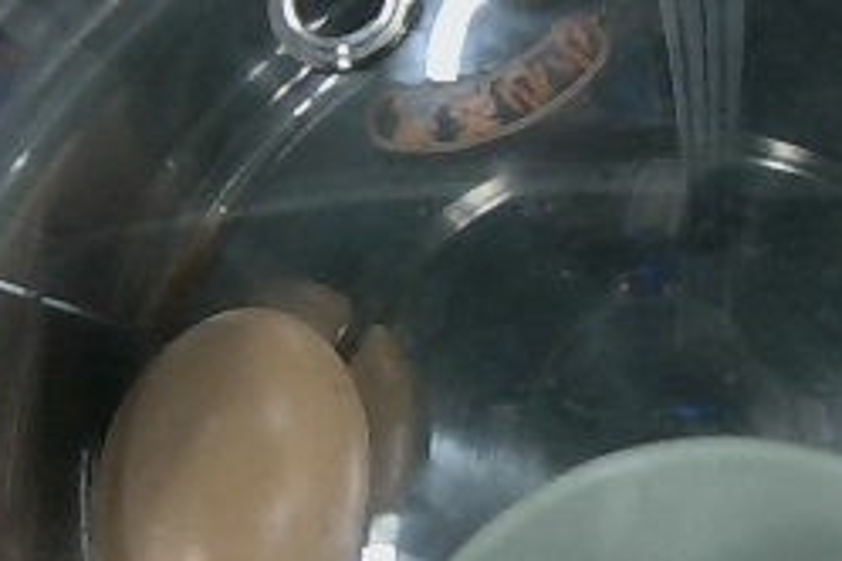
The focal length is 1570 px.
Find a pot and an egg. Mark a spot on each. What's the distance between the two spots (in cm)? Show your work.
Pot: at (708, 261), depth ≈ 27.0 cm
Egg: at (235, 474), depth ≈ 24.2 cm
Gap across the image ≈ 8.1 cm
Depth gap = 27.0 - 24.2 = 2.8 cm
Straight-line distance = √(gap across the image² + depth gap²) = √(8.1² + 2.8²) = 8.6 cm
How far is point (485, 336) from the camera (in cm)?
26.8
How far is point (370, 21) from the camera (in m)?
0.228
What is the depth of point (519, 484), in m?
0.270
